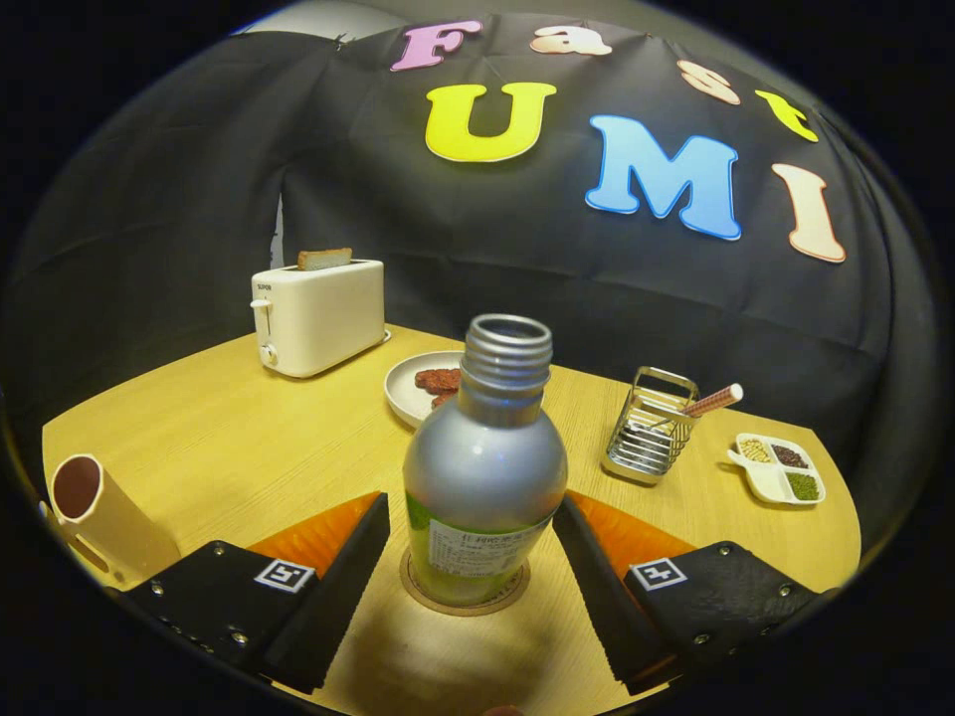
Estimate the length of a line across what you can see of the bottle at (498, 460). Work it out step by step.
Real size ≈ 5.5 cm
Edge pixels: (405, 460), (566, 460)
Apparent size = 566 - 405 = 161 px
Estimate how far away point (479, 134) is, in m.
0.521
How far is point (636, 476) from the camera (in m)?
0.280
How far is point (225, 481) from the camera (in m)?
0.240
